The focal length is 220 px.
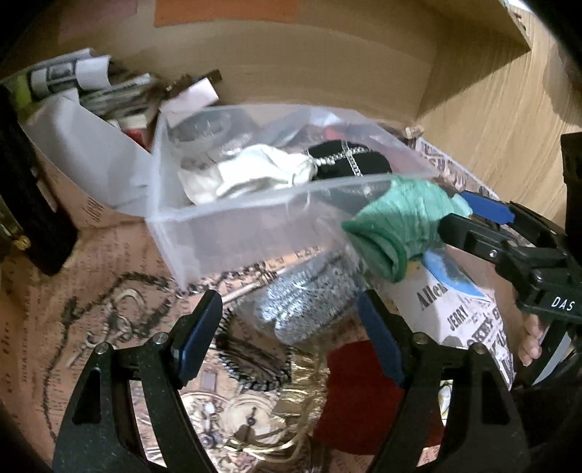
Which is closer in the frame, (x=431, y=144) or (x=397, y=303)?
(x=397, y=303)

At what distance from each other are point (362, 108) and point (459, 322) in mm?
397

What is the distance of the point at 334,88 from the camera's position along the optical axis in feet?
1.075

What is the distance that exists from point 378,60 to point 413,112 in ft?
0.541

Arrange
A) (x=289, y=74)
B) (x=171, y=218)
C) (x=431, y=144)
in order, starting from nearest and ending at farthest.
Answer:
(x=171, y=218), (x=289, y=74), (x=431, y=144)

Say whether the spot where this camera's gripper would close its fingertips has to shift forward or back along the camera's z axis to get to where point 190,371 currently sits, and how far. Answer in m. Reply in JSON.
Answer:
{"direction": "back", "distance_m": 0.066}

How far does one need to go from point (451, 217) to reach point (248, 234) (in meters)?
0.128

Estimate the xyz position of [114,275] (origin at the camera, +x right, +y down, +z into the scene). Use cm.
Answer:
(-14.9, 3.4, 14.3)

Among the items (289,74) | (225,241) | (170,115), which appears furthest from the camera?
(289,74)

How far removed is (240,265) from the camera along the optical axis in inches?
6.56

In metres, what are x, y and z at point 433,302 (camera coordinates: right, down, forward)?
(0.128, 0.060, 0.164)

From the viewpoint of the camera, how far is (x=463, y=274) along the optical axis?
0.611 feet

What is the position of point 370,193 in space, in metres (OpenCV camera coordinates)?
(0.061, -0.032, 0.163)

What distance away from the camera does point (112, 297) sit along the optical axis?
0.427ft

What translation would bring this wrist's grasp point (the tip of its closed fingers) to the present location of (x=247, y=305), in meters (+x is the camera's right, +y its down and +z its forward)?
(-0.031, 0.015, 0.020)

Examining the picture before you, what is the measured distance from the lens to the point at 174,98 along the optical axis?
8.13 inches

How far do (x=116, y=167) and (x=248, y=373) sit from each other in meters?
0.230

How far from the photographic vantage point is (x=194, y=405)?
0.094m

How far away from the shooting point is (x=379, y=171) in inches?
8.73

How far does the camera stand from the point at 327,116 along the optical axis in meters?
0.268

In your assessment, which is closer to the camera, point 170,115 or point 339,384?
point 339,384

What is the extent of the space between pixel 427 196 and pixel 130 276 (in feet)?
0.786

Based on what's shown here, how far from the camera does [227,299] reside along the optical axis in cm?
15.1

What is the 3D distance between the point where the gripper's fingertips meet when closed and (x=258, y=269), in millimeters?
49

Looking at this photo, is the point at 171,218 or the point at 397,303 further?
the point at 397,303

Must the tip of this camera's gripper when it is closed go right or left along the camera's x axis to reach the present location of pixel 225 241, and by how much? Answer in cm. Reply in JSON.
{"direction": "left", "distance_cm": 4.0}

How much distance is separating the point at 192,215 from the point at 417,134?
1.640 feet
